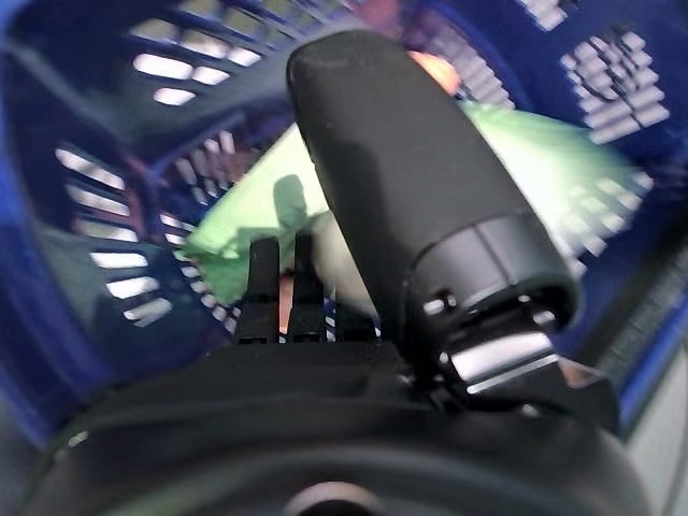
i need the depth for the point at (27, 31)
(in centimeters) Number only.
13.1
